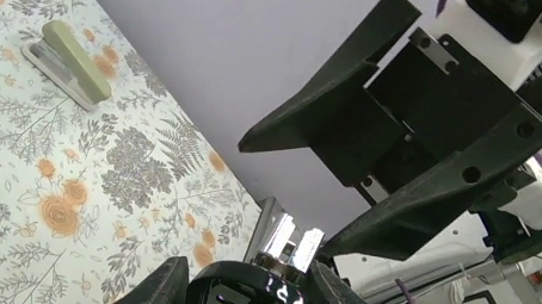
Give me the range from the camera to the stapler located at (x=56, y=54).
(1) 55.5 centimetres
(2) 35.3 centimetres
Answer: (1)
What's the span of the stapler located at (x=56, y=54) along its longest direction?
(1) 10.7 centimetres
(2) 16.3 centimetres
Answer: (1)
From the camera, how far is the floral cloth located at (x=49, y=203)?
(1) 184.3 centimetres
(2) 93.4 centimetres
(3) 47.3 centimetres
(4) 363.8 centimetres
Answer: (3)
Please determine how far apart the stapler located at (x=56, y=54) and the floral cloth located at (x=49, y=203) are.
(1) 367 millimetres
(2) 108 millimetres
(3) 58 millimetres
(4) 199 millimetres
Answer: (4)
